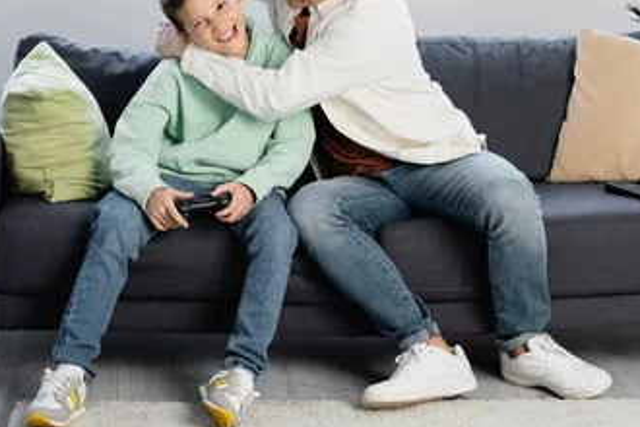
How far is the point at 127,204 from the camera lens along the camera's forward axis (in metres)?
3.55

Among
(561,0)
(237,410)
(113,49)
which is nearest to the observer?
(237,410)

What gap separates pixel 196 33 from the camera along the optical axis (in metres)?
3.62

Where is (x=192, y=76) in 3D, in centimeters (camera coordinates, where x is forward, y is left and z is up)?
(370, 27, 29)

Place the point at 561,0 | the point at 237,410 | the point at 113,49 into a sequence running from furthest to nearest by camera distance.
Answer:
the point at 561,0 > the point at 113,49 > the point at 237,410

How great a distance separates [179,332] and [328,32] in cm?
71

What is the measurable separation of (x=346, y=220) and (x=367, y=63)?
1.10 ft

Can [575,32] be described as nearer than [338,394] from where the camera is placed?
No

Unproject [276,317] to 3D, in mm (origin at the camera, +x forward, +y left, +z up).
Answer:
(3519, 88, -210)

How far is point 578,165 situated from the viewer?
4.03m

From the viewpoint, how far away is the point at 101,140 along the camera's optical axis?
3.77 metres

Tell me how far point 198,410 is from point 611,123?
47.9 inches

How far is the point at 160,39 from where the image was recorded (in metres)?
3.72

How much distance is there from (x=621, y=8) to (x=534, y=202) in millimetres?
1576

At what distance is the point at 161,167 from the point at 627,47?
3.81 feet

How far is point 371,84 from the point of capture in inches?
146

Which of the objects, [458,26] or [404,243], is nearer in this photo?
[404,243]

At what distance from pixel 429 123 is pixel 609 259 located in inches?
19.0

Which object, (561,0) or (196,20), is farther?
(561,0)

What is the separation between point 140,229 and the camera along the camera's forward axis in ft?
11.6

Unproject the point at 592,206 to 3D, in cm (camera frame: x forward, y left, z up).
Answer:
(373, -58, 1)

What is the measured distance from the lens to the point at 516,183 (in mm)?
3647

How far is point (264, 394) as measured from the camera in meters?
3.64
